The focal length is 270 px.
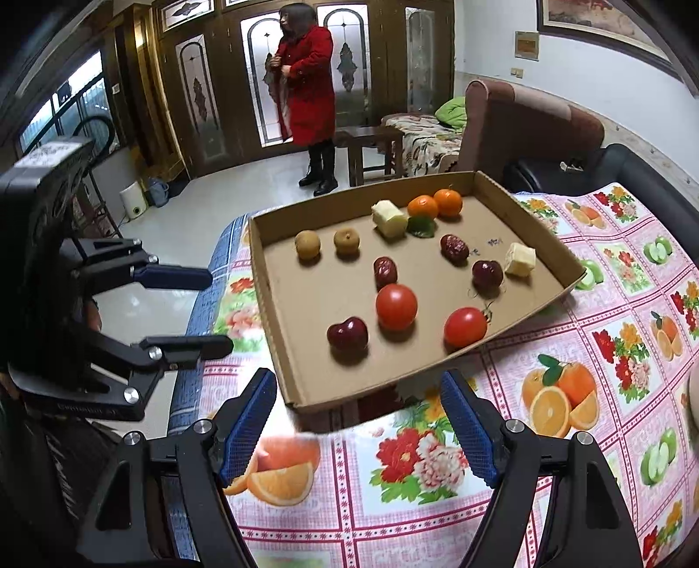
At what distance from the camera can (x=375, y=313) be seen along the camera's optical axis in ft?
0.735

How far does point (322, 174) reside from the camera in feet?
6.427

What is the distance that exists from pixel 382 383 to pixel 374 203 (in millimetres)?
225

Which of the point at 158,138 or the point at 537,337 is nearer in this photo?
the point at 537,337

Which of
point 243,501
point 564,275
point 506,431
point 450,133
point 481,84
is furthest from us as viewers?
point 450,133

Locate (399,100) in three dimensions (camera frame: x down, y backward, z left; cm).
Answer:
(-231.0, -244.4, -49.7)

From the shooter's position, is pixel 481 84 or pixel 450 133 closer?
pixel 481 84

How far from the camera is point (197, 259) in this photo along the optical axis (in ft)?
5.176

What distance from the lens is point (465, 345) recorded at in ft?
0.605

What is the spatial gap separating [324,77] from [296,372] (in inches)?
70.63

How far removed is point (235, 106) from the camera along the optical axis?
2147mm

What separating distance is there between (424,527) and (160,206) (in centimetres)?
328.7

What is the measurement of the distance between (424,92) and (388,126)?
4.906 feet

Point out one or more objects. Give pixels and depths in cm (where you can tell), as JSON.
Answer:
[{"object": "shallow cardboard tray", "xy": [271, 306]}, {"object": "red coat", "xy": [308, 96], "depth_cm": 129.6}]

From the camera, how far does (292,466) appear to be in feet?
0.497

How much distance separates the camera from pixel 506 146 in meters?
1.048

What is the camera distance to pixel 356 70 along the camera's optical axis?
209.0 cm

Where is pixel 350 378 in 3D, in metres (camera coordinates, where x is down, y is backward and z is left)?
(0.057, -0.191, 0.005)
